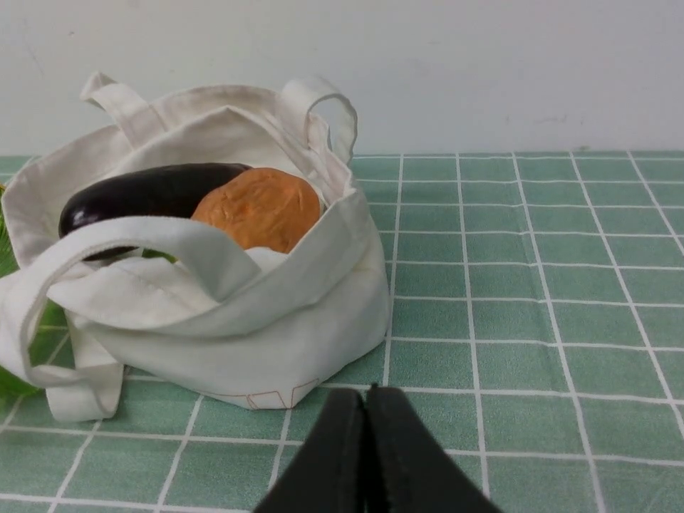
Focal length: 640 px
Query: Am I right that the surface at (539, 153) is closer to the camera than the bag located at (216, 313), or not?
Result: no
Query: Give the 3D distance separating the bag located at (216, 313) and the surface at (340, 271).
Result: About 0.072 metres.
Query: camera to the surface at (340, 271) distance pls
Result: 0.325 metres, roughly.
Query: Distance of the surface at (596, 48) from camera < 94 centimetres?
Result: yes
